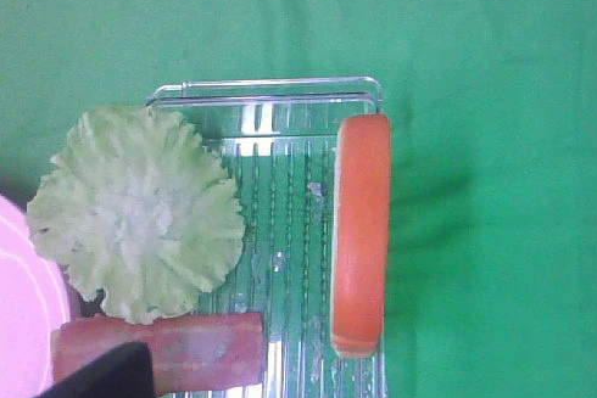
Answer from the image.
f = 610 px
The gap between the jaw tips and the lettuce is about 24.4 centimeters.
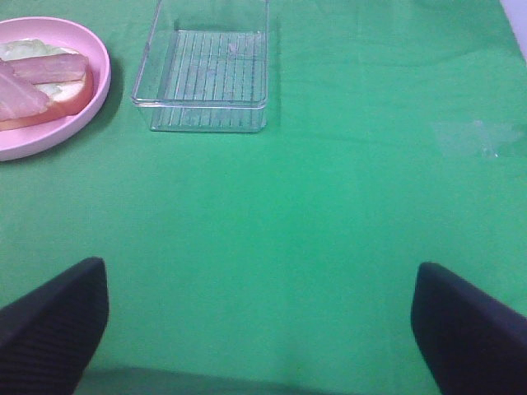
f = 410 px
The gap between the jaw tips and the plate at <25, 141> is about 35.0 centimeters.
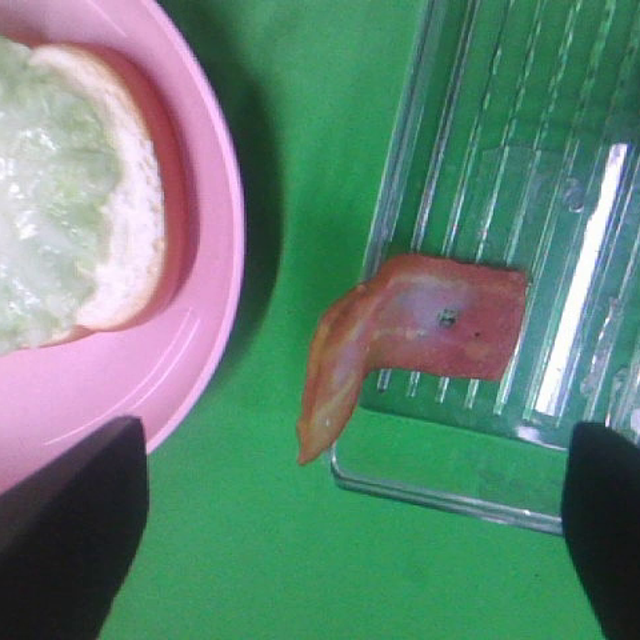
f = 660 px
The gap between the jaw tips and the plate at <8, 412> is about 18.0 centimeters.
